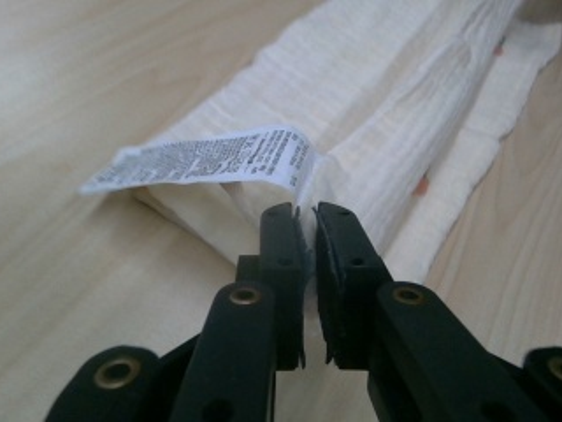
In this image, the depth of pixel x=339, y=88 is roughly two hundred eight millimetres.
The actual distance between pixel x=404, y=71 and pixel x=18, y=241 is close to two hundred seventeen millimetres.
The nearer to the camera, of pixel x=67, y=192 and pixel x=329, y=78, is pixel x=67, y=192.
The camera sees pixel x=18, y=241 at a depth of one hundred thirty-nine millimetres.
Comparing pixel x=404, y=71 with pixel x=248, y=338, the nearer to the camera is pixel x=248, y=338.
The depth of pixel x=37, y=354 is one hundred twenty millimetres.
